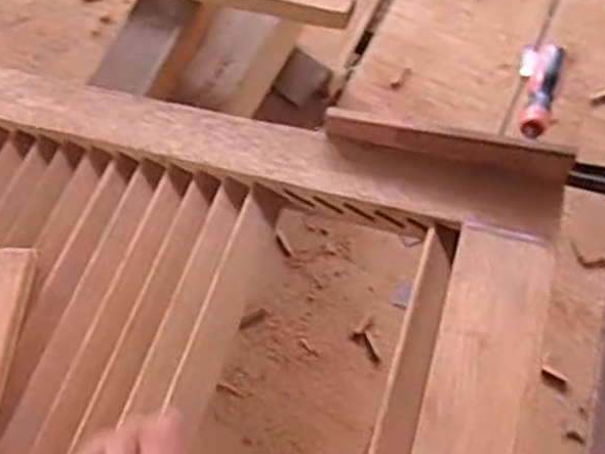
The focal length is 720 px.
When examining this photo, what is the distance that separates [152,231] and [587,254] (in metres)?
0.488

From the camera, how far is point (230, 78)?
2.590ft

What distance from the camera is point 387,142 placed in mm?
606

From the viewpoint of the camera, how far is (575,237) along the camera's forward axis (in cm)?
82.9

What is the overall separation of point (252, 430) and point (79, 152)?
313 millimetres

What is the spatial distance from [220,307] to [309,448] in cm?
22.1

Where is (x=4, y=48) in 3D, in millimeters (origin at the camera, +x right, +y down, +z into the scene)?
(-390, -234, 923)

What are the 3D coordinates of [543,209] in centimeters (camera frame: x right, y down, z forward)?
(18.3, -1.2, 58.1)

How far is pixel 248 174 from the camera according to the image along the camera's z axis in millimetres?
609

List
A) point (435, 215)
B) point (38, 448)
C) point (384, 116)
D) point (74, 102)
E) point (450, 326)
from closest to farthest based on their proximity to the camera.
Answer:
point (38, 448), point (450, 326), point (435, 215), point (74, 102), point (384, 116)

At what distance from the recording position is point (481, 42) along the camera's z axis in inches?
38.50

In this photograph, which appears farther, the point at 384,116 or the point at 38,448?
the point at 384,116

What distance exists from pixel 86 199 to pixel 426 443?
0.334 m

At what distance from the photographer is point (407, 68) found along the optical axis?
95.9cm

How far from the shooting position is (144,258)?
56.6cm

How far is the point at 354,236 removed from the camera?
2.676ft

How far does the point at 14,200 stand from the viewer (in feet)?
1.968

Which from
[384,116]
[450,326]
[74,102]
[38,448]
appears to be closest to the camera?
[38,448]

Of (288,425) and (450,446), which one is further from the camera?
(288,425)

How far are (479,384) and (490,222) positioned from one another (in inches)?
5.36

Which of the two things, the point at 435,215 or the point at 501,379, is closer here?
the point at 501,379

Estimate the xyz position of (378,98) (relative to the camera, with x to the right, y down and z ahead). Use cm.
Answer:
(9.2, -15.7, 91.6)

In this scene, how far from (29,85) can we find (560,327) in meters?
0.584
